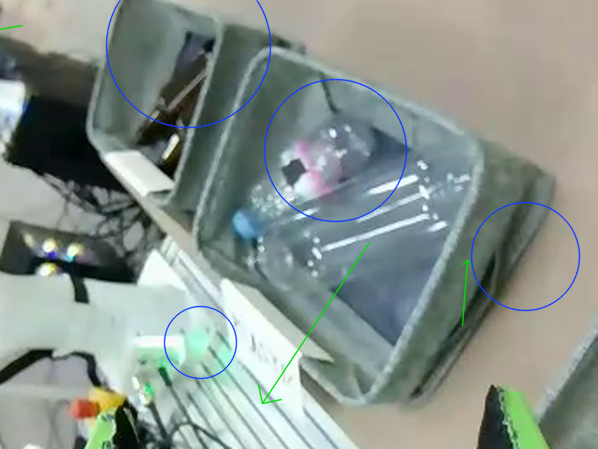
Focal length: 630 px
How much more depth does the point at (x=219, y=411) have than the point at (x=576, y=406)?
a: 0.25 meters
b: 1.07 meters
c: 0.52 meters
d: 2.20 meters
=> c
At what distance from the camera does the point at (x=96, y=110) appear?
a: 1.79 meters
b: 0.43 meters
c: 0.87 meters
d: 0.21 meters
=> c
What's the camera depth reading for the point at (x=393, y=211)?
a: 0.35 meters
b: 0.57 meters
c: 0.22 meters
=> b
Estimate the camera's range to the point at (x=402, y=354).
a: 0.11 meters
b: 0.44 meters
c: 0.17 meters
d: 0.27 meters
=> b
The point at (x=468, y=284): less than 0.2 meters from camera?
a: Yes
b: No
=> b
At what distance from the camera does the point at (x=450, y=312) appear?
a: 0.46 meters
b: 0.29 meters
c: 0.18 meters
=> a
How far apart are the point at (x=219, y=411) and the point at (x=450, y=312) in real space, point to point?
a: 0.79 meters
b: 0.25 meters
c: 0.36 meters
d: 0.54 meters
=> d
